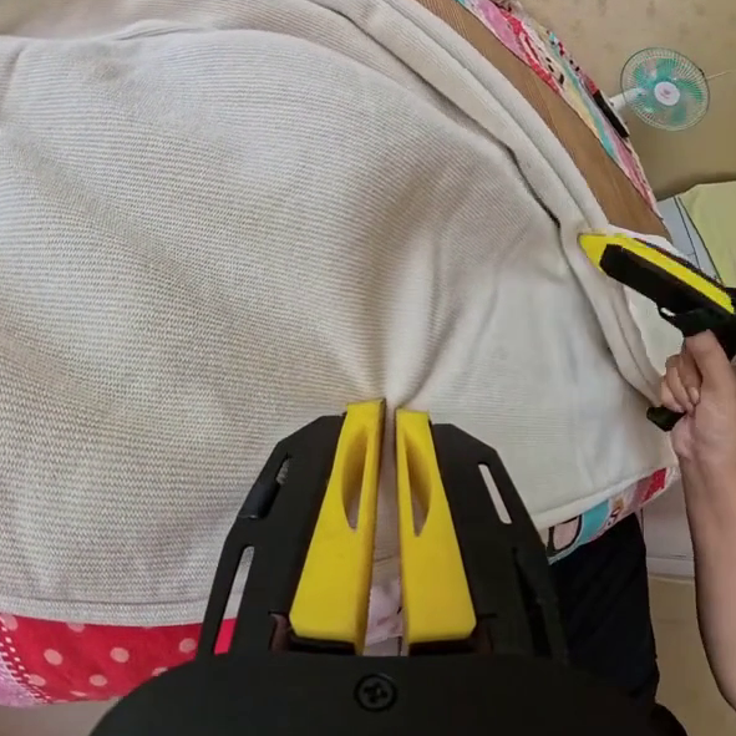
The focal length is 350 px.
Query: distance from camera to the spot at pixel (163, 634) in inches? Number only.
Result: 4.5
Query: What's the distance to the spot at pixel (590, 527) from the camera position in inches? Number only.
Result: 12.2
Query: Is the spot at pixel (666, 176) nearer the camera than the spot at pixel (635, 583) is? (yes/no)
Result: no
Query: Is the separation between the spot at pixel (633, 569) and the camera under 9 inches? (yes/no)
Result: no
Query: how far away is the spot at pixel (633, 569) from the spot at pixel (635, 583)
In inches, please. Number only.
Result: 1.1
Query: How far off is the spot at pixel (613, 636) from whoever took this picture in inches? Number only.
Result: 16.2
Query: depth from camera for the spot at pixel (579, 654)
In inches, please. Number only.
Result: 15.7
